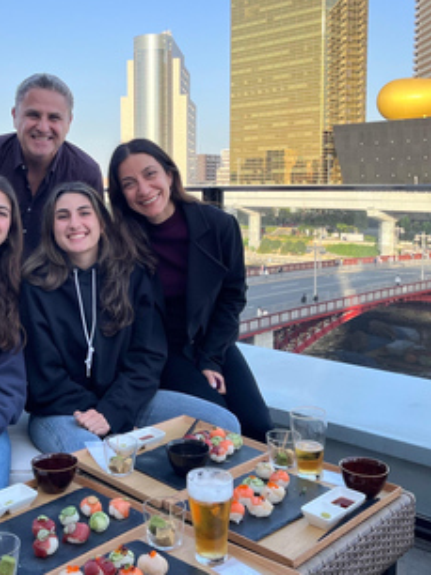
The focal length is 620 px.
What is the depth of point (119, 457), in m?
1.416
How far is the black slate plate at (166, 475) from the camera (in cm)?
146.9
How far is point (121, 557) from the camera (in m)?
0.996
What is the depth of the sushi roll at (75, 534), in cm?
111.3
